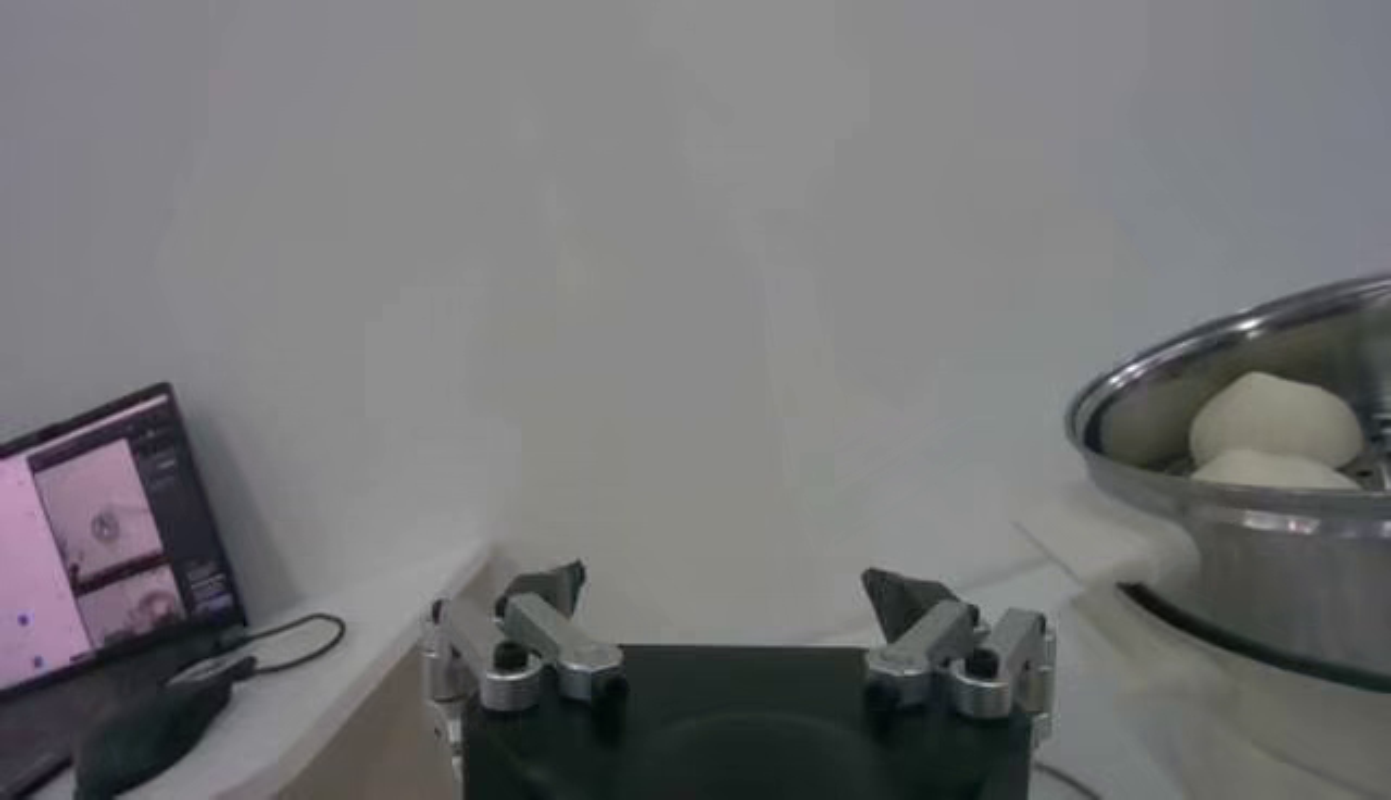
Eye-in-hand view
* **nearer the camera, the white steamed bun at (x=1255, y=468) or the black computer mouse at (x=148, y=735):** The white steamed bun.
